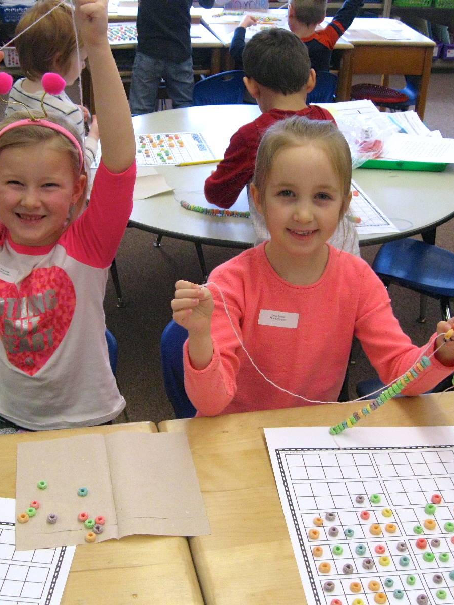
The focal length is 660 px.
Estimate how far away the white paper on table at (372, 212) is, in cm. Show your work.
Endpoints: (352, 181), (398, 232)
Physical size: about 19.8 cm
Size in pixels = sqrt((398 - 352)^2 + (232 - 181)^2) = 69 px
Depth = focal length * physical size / size in pixels = 660 * 19.8 / 69 = 189.4 cm
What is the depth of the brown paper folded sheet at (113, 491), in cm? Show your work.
Endpoints: (15, 495), (198, 479)
Physical size: about 25.8 cm
Size in pixels = sqrt((198 - 15)^2 + (495 - 479)^2) = 184 px
Depth = focal length * physical size / size in pixels = 660 * 25.8 / 184 = 92.5 cm
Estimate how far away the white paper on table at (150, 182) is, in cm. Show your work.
Endpoints: (134, 189), (172, 189)
Physical size: about 12.2 cm
Size in pixels = 172 - 134 = 38 px
Depth = focal length * physical size / size in pixels = 660 * 12.2 / 38 = 211.9 cm
